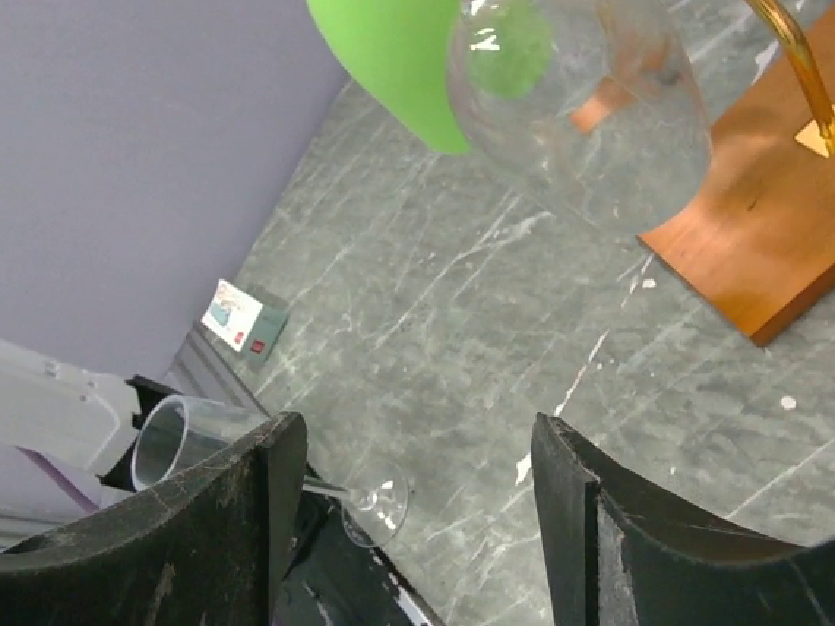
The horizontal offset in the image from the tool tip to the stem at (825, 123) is 20.3 cm to the right.
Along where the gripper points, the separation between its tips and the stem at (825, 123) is 21.7 cm.
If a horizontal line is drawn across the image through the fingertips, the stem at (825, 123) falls above it.
